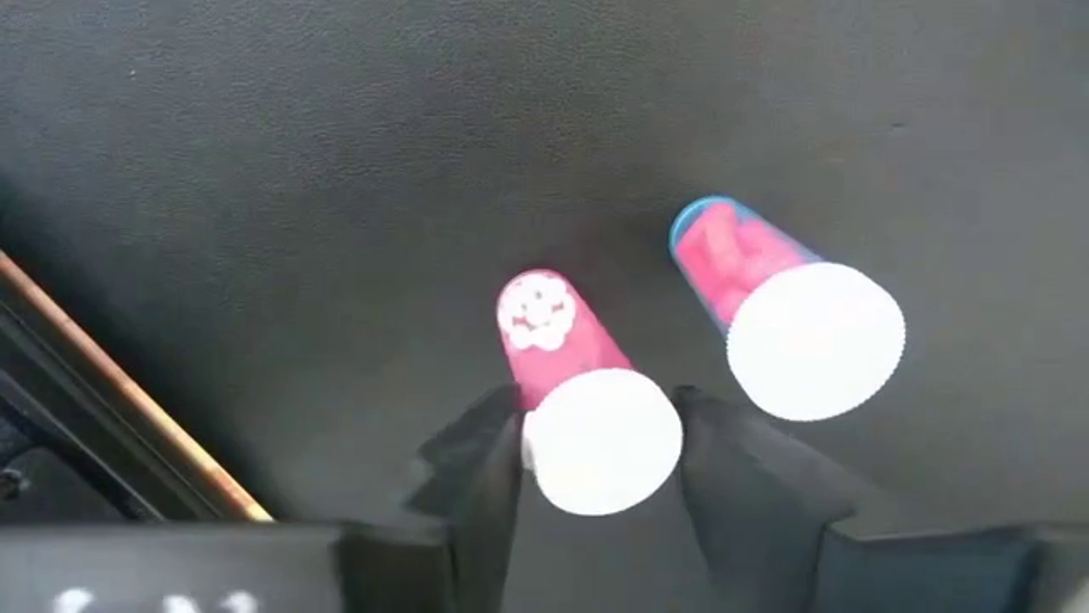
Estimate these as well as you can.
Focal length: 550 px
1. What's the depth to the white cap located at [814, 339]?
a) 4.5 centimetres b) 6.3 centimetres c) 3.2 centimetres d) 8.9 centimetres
d
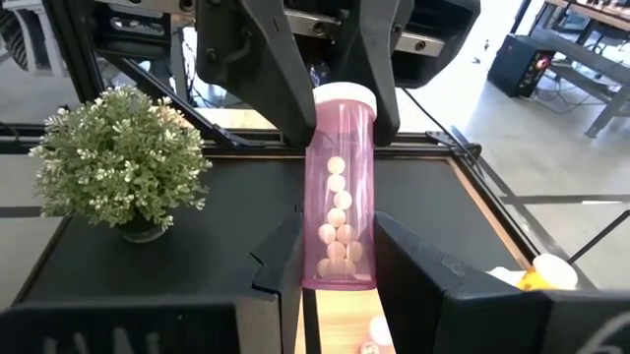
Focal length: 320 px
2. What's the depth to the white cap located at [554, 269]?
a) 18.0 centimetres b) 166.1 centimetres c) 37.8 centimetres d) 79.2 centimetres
c
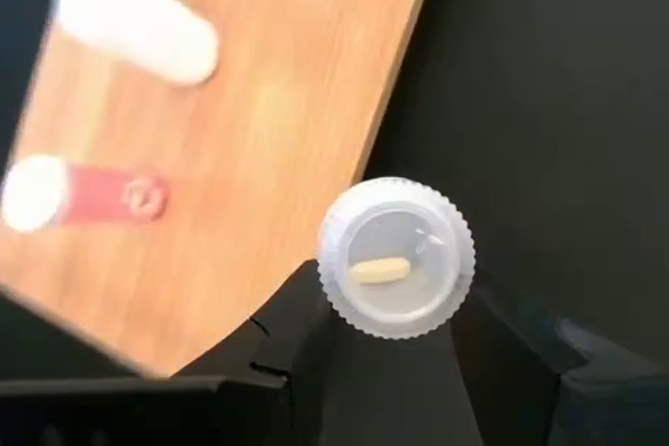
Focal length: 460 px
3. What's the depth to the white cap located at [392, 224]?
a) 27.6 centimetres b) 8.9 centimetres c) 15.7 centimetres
b
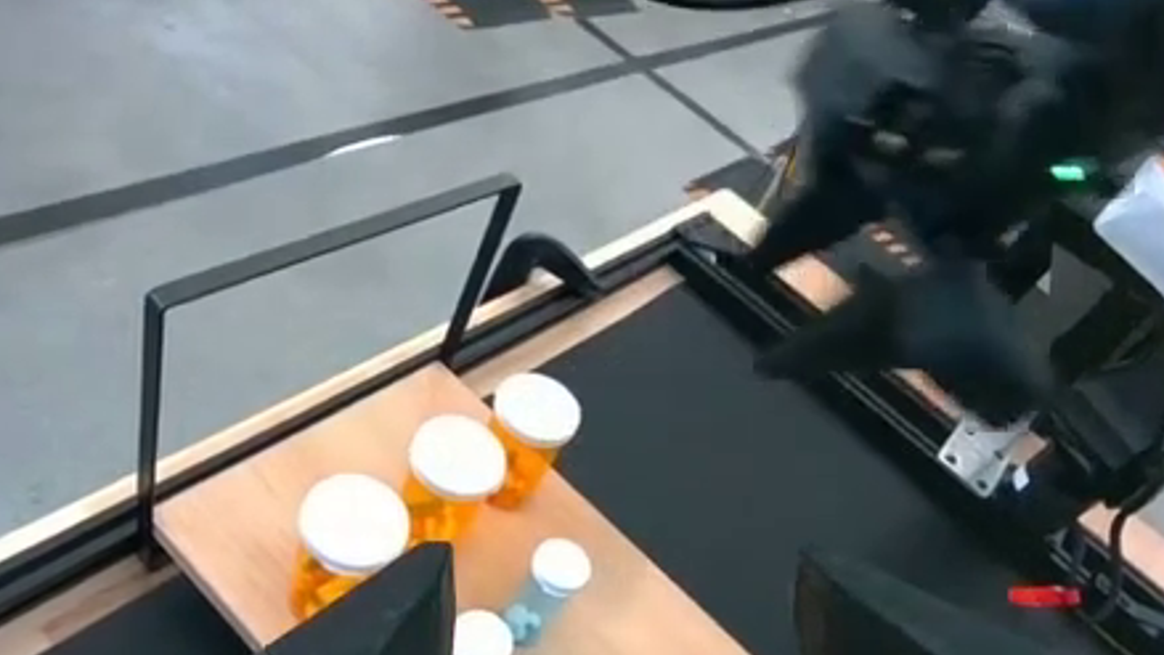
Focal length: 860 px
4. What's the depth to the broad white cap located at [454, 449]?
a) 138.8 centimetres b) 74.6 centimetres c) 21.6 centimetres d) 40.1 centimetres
d
